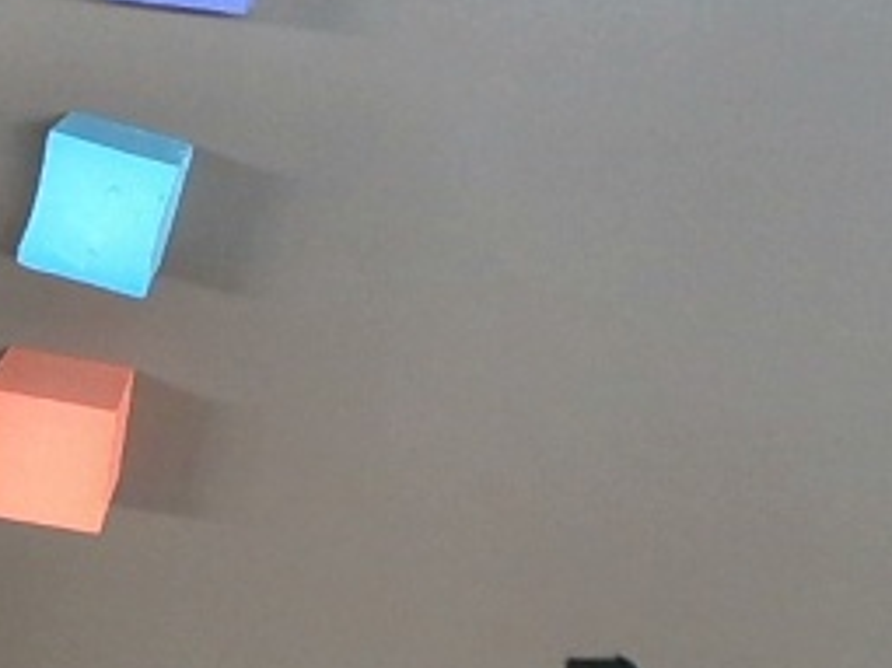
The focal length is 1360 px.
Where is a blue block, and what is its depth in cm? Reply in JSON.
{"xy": [113, 180], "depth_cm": 58.7}
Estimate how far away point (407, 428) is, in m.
0.653
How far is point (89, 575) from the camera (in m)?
0.681
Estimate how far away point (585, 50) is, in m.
0.610
